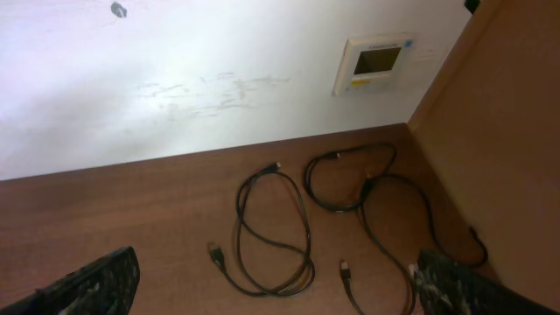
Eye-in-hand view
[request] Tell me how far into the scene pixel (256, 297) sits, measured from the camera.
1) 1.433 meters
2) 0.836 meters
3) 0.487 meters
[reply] 3)
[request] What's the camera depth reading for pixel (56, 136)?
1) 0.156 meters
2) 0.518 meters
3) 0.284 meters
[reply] 2)
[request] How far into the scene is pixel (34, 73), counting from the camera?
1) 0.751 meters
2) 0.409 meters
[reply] 2)
